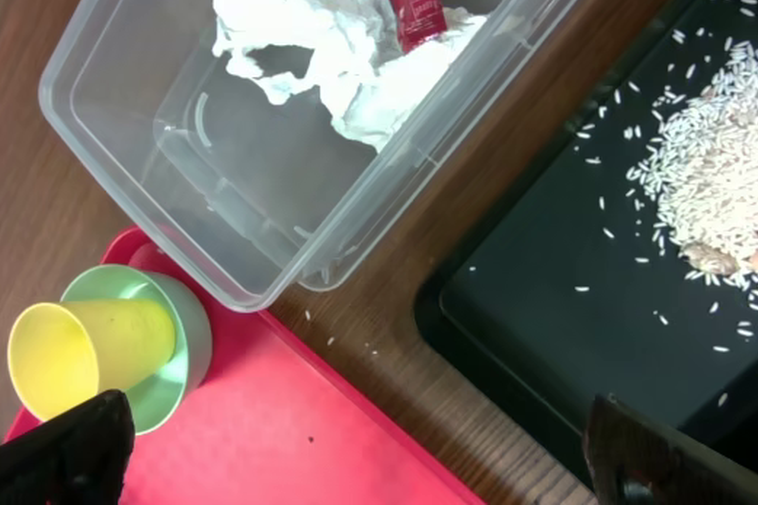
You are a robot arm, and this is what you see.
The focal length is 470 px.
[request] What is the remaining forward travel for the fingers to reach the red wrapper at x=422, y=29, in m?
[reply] 0.21 m ahead.
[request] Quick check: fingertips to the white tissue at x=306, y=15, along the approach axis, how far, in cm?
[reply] I'd say 21 cm.
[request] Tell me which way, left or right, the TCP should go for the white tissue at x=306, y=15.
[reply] Left.
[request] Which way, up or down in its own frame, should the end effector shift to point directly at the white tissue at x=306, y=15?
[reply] Shift up.
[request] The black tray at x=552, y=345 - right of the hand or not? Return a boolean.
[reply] True
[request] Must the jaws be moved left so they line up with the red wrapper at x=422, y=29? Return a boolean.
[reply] False
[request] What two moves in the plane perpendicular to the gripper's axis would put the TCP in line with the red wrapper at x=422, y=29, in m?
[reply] Go 0.03 m to the right and 0.07 m up.
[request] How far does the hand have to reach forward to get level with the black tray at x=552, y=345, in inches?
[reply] I'd say 6 in.
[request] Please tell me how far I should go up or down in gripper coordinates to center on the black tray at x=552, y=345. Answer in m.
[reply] For the arm to point straight at the black tray at x=552, y=345, its up/down shift in the gripper frame is 0.10 m down.
